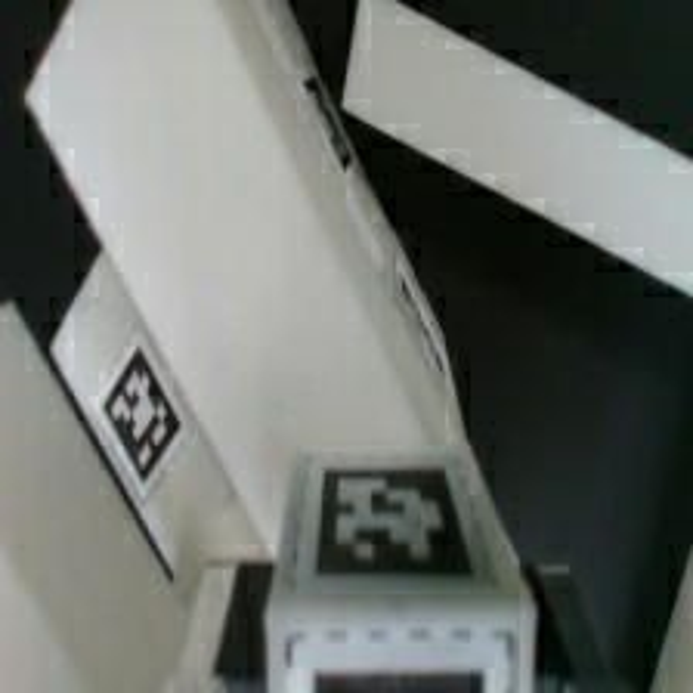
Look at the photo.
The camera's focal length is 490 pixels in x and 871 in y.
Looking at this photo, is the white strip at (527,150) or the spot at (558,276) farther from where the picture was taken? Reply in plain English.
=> When the white strip at (527,150) and the spot at (558,276) are compared by camera distance, the farther is the spot at (558,276).
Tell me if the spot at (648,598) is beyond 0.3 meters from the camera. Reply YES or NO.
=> NO
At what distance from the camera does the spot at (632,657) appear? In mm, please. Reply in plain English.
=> From the viewpoint of this photo, the spot at (632,657) is 192 millimeters away.
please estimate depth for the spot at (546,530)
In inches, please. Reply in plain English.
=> The depth of the spot at (546,530) is 7.4 inches.
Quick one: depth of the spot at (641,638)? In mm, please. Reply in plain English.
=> Measured from the camera, the spot at (641,638) is 190 millimeters away.
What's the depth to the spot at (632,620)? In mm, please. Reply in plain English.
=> In this image, the depth of the spot at (632,620) is roughly 190 millimeters.
